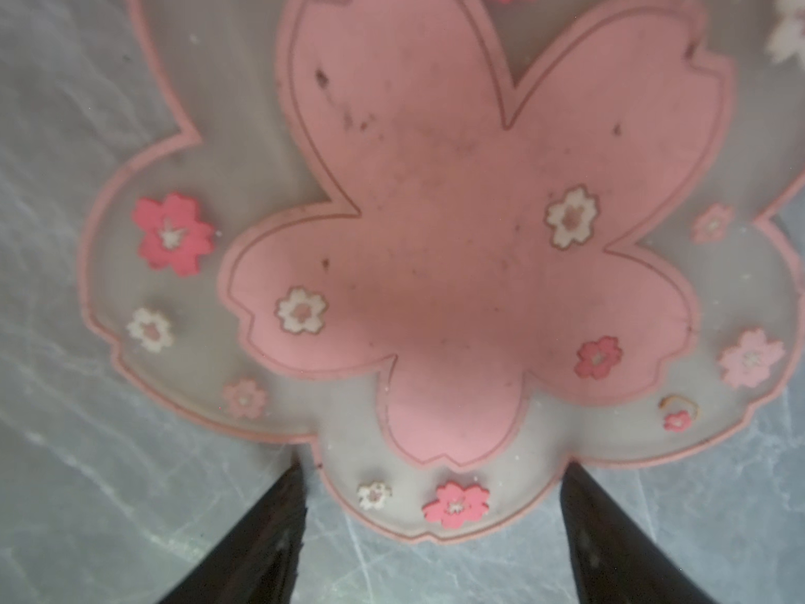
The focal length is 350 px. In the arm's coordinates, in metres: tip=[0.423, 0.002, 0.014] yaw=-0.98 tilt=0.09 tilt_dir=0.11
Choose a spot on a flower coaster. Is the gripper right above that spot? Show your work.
Flower coaster: at (445, 260)
Going straight down, the gripper lands at: (431, 478)
Error right in the picture ≈ 0.003 m
Error up in the picture ≈ 0.060 m
Picture right, in the arm's axes = (cos(yaw), sin(yaw)) = (cos(-0.98), sin(-0.98)) = (0.557, -0.830)
Picture up, in the arm's axes = (-sin(yaw), cos(yaw)) = (0.830, 0.557)
Move = error right × picture right + error up × picture up = 0.003 × (0.557, -0.830) + 0.060 × (0.830, 0.557) = (0.051, 0.031) m
New position = tip + move = (0.423, 0.002) + (0.051, 0.031) = (0.474, 0.033) m
Length of the move = √(0.051² + 0.031²) = 0.060 m
Lined up (within 0.02 m)? 0.060 ≥ 0.02, so no
